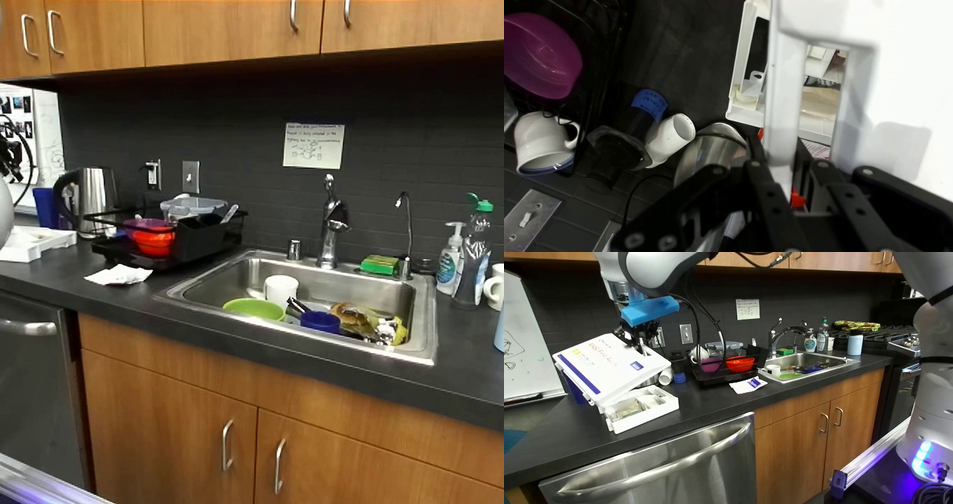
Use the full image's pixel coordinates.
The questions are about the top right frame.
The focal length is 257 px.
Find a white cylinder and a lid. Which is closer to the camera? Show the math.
White cylinder: at (672, 138), depth ~ 44.3 cm
Lid: at (900, 90), depth ~ 11.9 cm
Depths: 11.9 < 44.3
Closer: lid
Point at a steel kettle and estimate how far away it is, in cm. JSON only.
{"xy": [714, 150], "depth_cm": 46.5}
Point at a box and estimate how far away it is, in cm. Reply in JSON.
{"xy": [746, 117], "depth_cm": 40.2}
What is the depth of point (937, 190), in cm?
13.3
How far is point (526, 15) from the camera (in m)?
0.318
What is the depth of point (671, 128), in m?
0.439
